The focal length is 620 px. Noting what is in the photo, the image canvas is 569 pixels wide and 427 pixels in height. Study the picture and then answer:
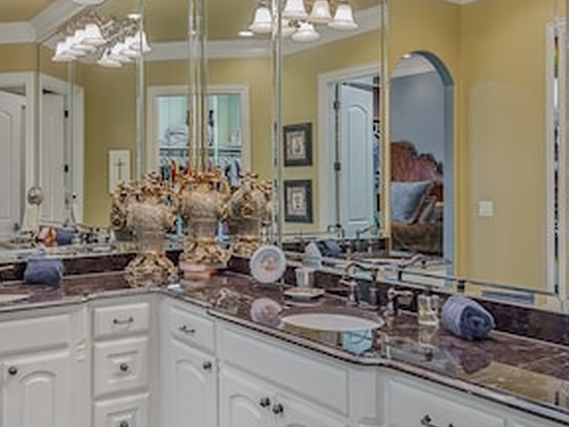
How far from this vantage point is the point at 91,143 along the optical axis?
3.59 metres

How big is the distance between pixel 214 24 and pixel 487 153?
1902 mm

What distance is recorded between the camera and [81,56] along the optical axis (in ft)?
11.4

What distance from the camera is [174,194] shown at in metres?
3.56

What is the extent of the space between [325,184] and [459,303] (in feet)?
3.95

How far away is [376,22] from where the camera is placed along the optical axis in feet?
9.10

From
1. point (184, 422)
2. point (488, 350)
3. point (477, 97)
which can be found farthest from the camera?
point (184, 422)

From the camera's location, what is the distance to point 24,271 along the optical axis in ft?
10.1

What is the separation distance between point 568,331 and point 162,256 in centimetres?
206

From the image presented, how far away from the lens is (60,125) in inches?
137

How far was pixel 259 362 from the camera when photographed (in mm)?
2250

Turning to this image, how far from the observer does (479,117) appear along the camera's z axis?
91.9 inches

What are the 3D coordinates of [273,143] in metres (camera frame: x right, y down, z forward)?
(-0.07, -0.38, 3.36)

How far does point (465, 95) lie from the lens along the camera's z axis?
240 cm

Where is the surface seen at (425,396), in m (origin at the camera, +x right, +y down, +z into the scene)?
(0.37, 0.48, 1.71)

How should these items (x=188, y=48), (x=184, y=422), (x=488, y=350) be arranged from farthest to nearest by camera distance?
(x=188, y=48)
(x=184, y=422)
(x=488, y=350)

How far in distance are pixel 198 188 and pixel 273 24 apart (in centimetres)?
99

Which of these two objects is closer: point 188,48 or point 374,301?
point 374,301

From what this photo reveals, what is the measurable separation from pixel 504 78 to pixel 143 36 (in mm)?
2251

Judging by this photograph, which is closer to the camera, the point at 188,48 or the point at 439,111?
the point at 439,111

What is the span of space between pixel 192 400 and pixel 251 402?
50 centimetres

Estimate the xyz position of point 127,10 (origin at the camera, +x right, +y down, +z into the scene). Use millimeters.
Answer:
(-937, -1204, 3605)

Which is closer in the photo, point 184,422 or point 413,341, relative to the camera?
point 413,341
